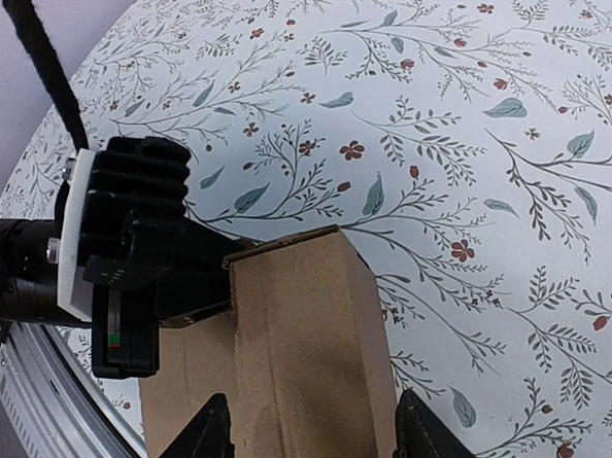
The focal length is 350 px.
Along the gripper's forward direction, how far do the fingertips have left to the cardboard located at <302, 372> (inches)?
0.9 in
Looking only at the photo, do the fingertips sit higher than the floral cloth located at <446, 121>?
no
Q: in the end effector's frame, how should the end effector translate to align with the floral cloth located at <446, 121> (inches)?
3.9 in right, then 2.3 in up
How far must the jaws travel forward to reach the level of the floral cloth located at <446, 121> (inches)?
7.0 in
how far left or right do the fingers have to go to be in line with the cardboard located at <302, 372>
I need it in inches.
0.1 in left
